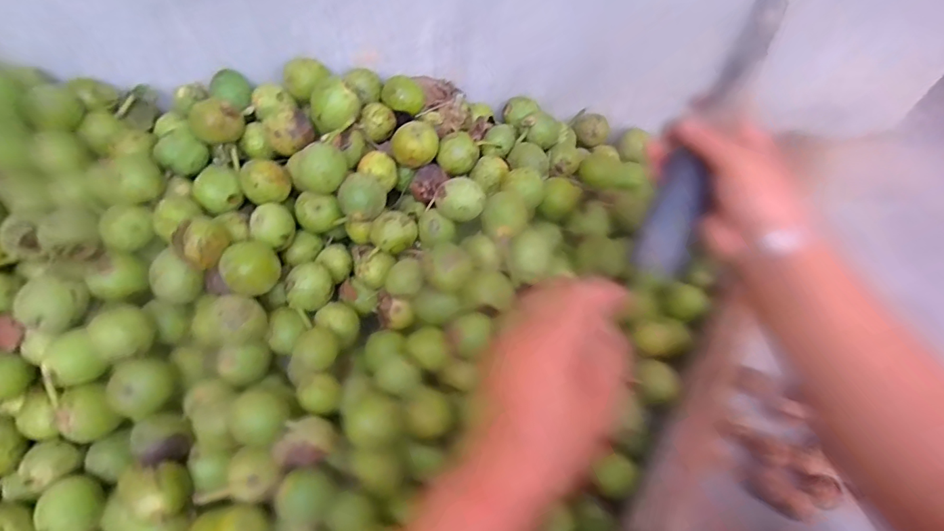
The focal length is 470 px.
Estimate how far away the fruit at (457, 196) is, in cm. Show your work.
Edge pixels: (434, 199), (486, 199)
Actual size ≈ 5.0 cm
Size in pixels = 486 − 434 = 52 px
Depth = focal length × actual size ÷ size in pixels = 470 × 5.0 ÷ 52 = 45.2 cm
